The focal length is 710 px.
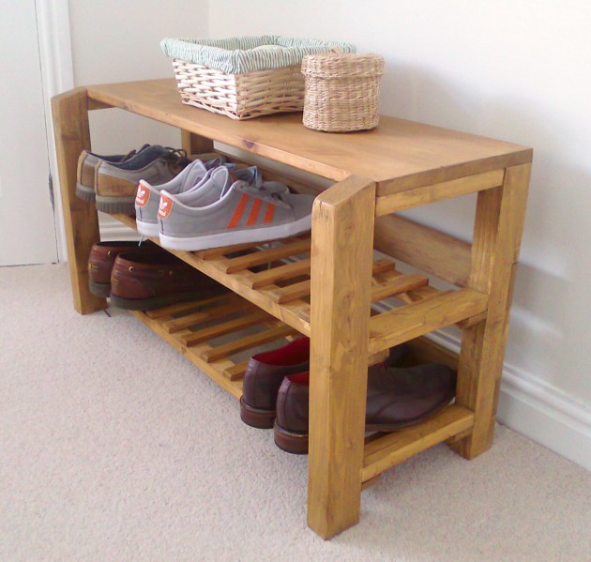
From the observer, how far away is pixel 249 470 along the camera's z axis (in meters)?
1.34

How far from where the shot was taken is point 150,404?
153 cm

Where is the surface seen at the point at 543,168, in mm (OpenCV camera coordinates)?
(453, -205, 1302)

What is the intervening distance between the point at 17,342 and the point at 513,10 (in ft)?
4.42

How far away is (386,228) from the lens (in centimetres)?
148

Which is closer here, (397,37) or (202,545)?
(202,545)

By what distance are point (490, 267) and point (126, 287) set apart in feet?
2.80

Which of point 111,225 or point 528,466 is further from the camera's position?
point 111,225

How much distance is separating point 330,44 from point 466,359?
2.26ft

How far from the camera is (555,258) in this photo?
133 cm

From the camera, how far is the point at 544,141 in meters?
1.29

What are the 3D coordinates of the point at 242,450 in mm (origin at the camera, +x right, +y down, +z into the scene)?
(-104, 332, 1393)

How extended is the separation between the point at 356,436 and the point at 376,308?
0.63 metres

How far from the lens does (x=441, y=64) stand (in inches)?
56.4

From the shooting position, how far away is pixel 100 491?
1275mm

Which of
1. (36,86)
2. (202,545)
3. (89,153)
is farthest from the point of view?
(36,86)

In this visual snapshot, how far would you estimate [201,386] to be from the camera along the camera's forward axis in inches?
63.2

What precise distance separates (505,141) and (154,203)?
0.70 m

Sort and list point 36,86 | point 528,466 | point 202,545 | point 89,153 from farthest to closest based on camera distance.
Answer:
point 36,86
point 89,153
point 528,466
point 202,545

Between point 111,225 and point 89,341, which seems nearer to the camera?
point 89,341

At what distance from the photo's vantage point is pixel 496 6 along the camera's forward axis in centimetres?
130

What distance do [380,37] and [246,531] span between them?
1.05 meters

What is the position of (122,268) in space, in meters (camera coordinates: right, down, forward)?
(-0.40, -0.03, 1.66)
